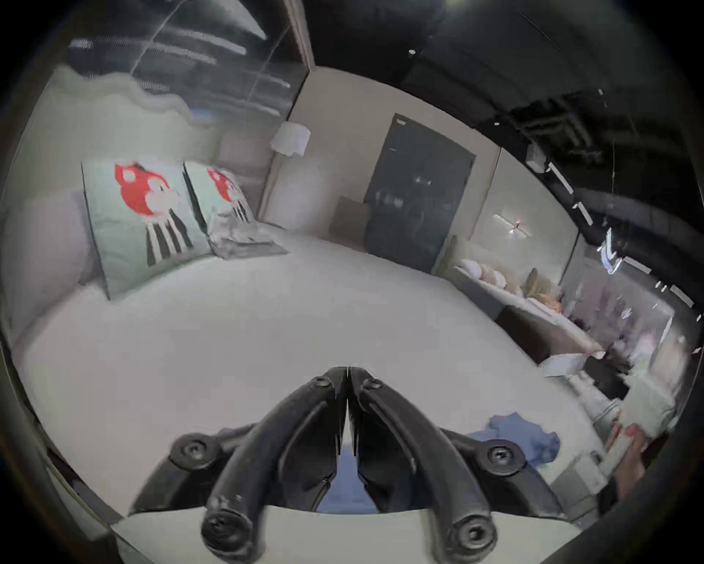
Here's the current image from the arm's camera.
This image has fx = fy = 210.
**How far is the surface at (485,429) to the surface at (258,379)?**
Just about 0.461 meters.

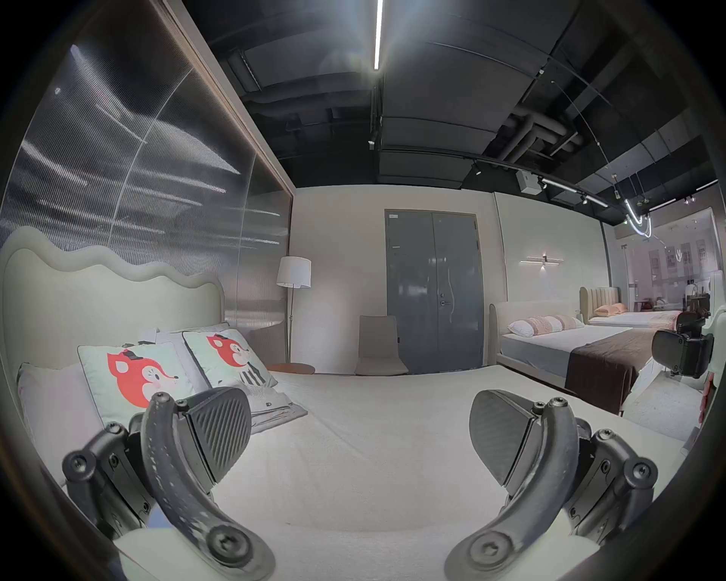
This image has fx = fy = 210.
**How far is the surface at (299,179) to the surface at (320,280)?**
Just about 1.688 meters.

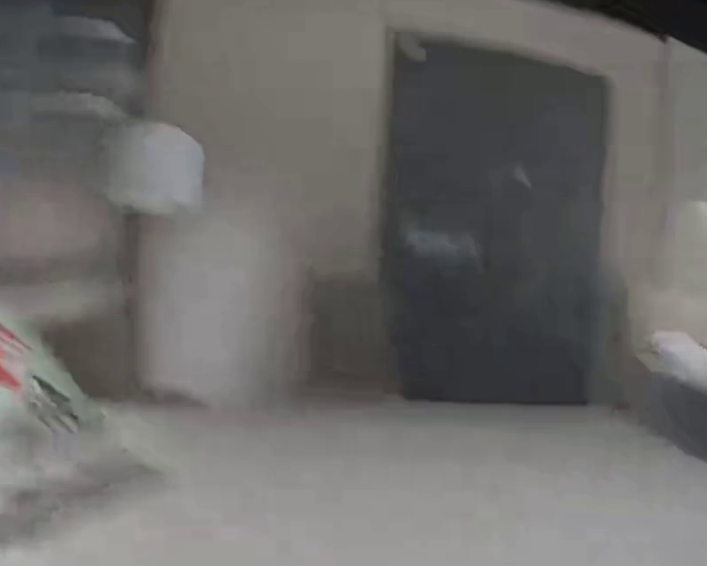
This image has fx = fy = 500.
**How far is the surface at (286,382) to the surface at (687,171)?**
Just about 2.958 meters.

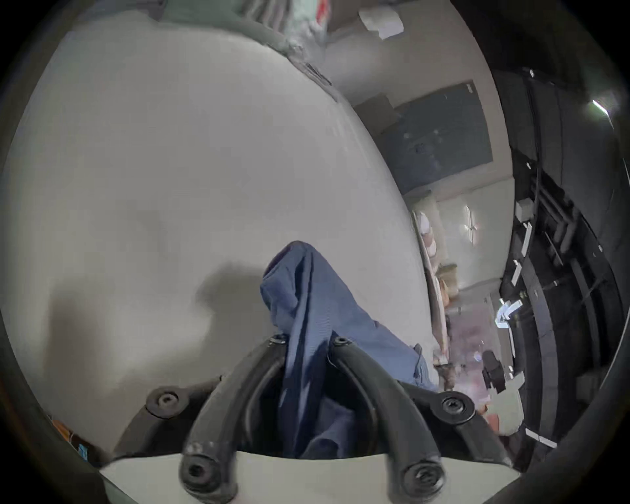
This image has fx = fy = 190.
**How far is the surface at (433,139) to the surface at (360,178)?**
Just about 2.795 meters.

